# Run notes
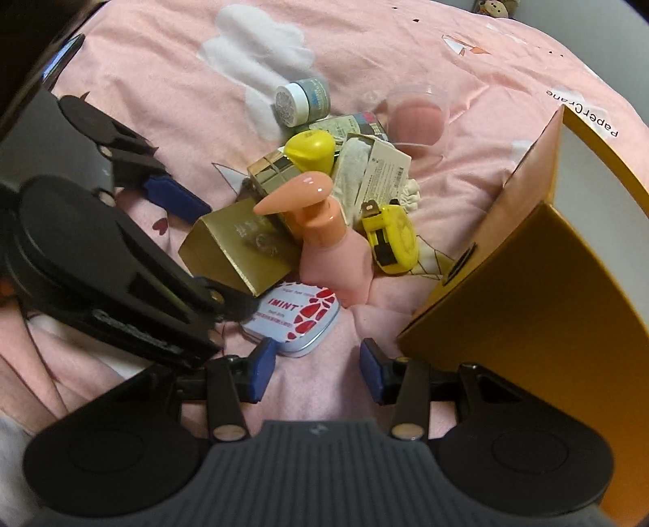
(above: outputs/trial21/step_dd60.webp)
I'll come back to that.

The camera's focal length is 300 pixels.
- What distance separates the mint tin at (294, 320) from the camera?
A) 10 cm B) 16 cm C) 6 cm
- B
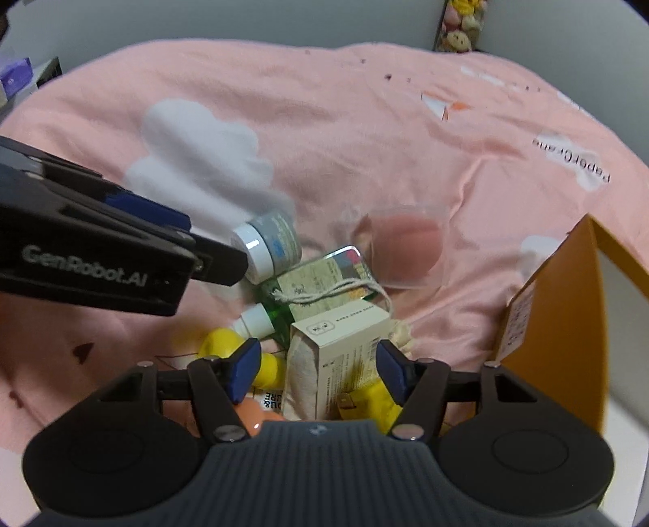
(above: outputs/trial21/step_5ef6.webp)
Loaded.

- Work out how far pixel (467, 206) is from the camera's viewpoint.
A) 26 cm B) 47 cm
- A
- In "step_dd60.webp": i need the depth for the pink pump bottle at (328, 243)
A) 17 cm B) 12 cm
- A
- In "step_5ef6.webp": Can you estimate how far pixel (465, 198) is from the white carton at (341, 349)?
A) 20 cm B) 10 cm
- A
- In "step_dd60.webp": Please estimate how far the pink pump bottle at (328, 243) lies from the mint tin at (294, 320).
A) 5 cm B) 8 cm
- A
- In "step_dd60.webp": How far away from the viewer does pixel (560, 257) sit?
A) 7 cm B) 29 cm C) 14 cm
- A
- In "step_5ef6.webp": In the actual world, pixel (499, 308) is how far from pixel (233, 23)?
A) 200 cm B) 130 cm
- B
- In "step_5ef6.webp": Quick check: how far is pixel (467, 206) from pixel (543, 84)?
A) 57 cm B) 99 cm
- B
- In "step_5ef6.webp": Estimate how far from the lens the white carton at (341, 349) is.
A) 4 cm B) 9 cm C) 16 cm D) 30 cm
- C
